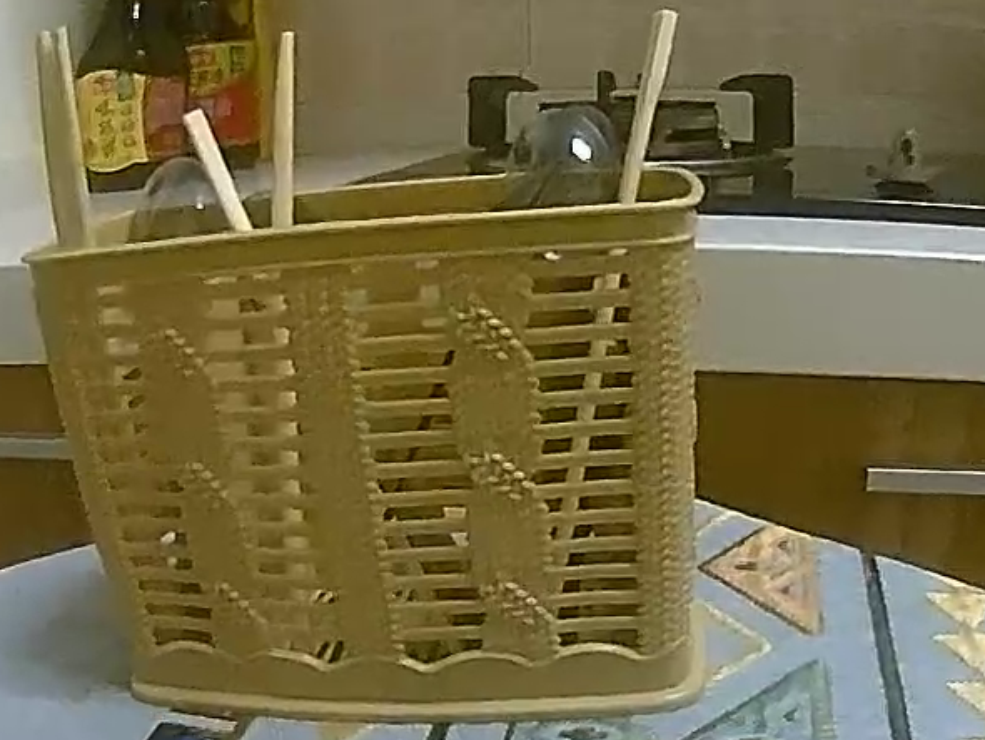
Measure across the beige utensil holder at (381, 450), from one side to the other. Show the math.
Actual span ≈ 16.1 cm
Edges: (361, 185), (387, 719)
Span in pixels = √((387 - 361)² + (719 - 185)²) = 535 px
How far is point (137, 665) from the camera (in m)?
0.294
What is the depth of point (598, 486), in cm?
26.4
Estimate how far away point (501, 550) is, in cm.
27.0
